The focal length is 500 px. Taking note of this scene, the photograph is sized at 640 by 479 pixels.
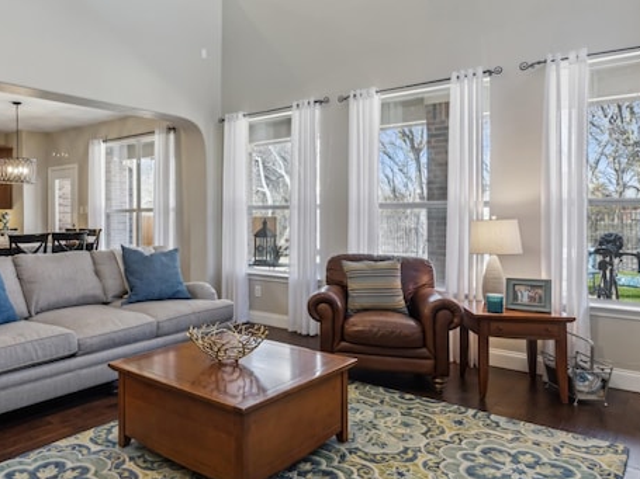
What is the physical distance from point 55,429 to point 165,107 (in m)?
3.39

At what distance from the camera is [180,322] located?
386 centimetres

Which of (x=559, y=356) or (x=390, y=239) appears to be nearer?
(x=559, y=356)

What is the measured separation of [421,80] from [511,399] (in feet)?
8.87

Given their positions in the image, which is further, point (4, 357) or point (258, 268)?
point (258, 268)

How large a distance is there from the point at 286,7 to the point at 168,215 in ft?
9.73

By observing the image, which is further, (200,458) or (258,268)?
(258,268)

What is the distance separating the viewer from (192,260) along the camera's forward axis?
590 centimetres

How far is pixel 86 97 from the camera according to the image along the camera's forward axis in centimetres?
429

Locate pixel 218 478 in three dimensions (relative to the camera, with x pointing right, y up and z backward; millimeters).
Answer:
(-438, -1027, -2130)

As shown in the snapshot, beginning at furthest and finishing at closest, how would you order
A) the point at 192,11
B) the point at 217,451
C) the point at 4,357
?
the point at 192,11 > the point at 4,357 > the point at 217,451

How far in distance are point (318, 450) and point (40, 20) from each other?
155 inches

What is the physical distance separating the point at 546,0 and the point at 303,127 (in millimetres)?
2327

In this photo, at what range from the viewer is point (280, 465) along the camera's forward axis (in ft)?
7.39

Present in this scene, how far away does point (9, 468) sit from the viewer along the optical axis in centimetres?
233

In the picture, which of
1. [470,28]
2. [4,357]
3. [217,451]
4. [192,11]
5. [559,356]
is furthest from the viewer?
[192,11]

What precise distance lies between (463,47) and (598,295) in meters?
2.25

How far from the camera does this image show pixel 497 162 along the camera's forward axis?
4.11m

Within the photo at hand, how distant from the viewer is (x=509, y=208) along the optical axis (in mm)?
4075

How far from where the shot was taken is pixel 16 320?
10.6 feet

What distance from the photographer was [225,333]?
2.74 metres

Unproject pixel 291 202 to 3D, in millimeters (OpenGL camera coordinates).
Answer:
(-299, 380, -5130)

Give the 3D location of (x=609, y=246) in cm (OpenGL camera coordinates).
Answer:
(213, -5, -381)
